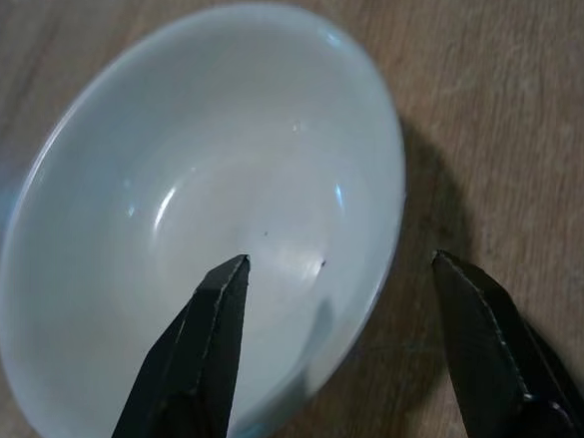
the spot at (441, 134) observed depth	6.1 inches.
far object the spot at (54, 264) vs the spot at (203, 402)	The spot at (54, 264).
the spot at (441, 134) to the spot at (145, 314) dist	5.6 inches.
lens-to-spot at (145, 314) distance	7.0 inches.
the spot at (204, 336) depth	2.9 inches.
proximity winner the spot at (39, 103) vs the spot at (442, 7)	The spot at (442, 7).
line length the spot at (39, 103) to the spot at (54, 264)	6.9 inches.
